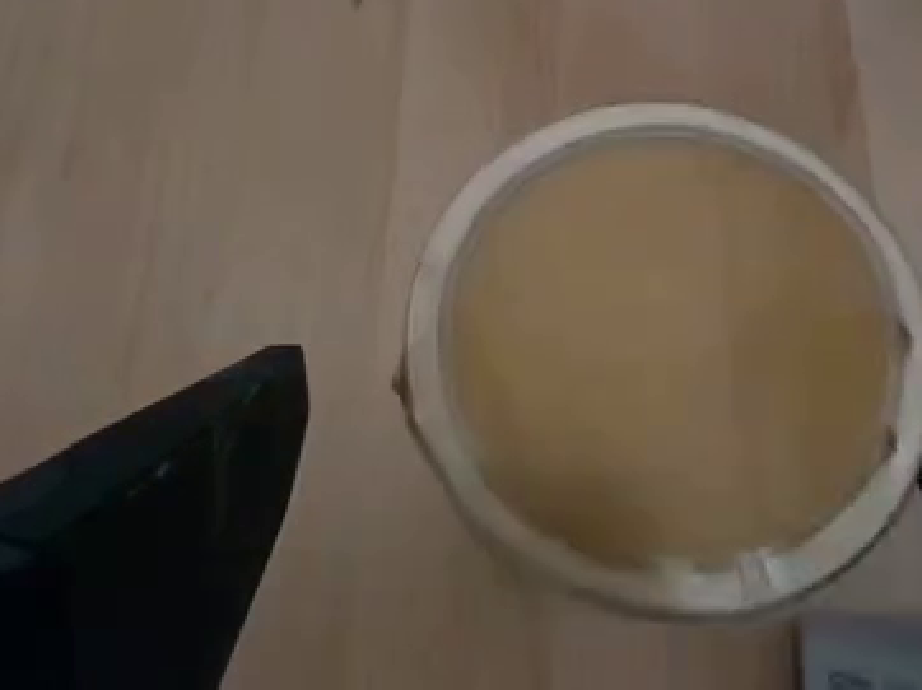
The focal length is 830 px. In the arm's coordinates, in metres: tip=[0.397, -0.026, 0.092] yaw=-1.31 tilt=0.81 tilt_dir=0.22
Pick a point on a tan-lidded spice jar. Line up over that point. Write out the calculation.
Tan-lidded spice jar: pixel (666, 360)
Going straight down, the gripper lands at: (607, 384)
Offset right in the image ≈ 0.003 m
Offset up in the image ≈ -0.003 m
Image right, in the arm's axes = (cos(yaw), sin(yaw)) = (cos(-1.31), sin(-1.31)) = (0.258, -0.966)
Image up, in the arm's axes = (-sin(yaw), cos(yaw)) = (0.966, 0.258)
Move = offset right × image right + offset up × image up = 0.003 × (0.258, -0.966) + (-0.003) × (0.966, 0.258) = (-0.002, -0.004) m
New position = tip + move = (0.397, -0.026) + (-0.002, -0.004) = (0.395, -0.030) m
Length of the move = √((-0.002)² + (-0.004)²) = 0.004 m
Already lined up (within 0.02 m)? 0.004 < 0.02, so yes
